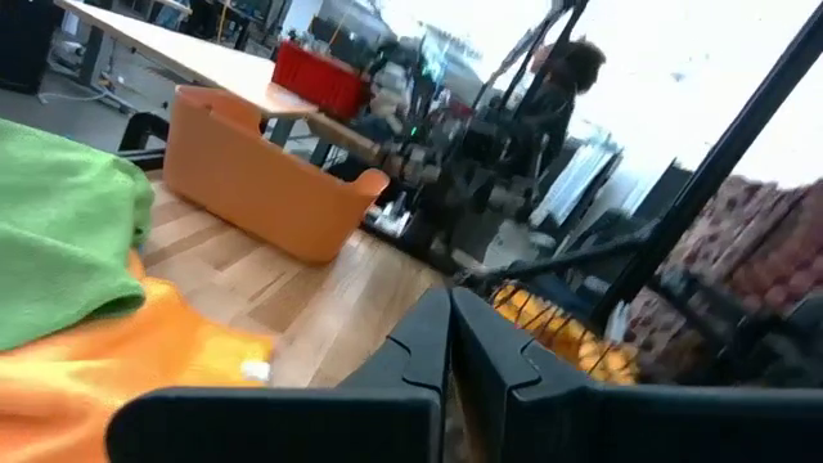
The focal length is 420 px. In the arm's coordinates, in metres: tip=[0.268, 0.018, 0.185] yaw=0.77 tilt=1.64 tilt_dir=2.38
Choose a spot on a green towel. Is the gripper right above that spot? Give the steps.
Green towel: pixel (75, 192)
Going straight down, the gripper lands: below the image
Gap right in the image: about -0.199 m
Gap up in the image: about 0.157 m
Image right, in the arm's axes = (cos(yaw), sin(yaw)) = (cos(0.77), sin(0.77)) = (0.718, 0.696)
Image up, in the arm's axes = (-sin(yaw), cos(yaw)) = (-0.696, 0.718)
Move = gap right * image right + gap up * image up = -0.199 * (0.718, 0.696) + 0.157 * (-0.696, 0.718) = (-0.252, -0.026) m
Target = tip + move = (0.268, 0.018) + (-0.252, -0.026) = (0.016, -0.008) m
Distance to move = sqrt((-0.252)^2 + (-0.026)^2) = 0.253 m
Lined up (within 0.02 m)? 0.253 >= 0.02, so no
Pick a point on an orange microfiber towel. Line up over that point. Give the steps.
Orange microfiber towel: pixel (75, 373)
Going straight down, the gripper lands: below the image
Gap right in the image: about -0.130 m
Gap up in the image: about 0.096 m
Image right, in the arm's axes = (cos(yaw), sin(yaw)) = (cos(0.77), sin(0.77)) = (0.718, 0.696)
Image up, in the arm's axes = (-sin(yaw), cos(yaw)) = (-0.696, 0.718)
Move = gap right * image right + gap up * image up = -0.130 * (0.718, 0.696) + 0.096 * (-0.696, 0.718) = (-0.160, -0.022) m
Target = tip + move = (0.268, 0.018) + (-0.160, -0.022) = (0.108, -0.004) m
Distance to move = sqrt((-0.160)^2 + (-0.022)^2) = 0.162 m
Lined up before the move (within 0.02 m)? 0.162 >= 0.02, so no
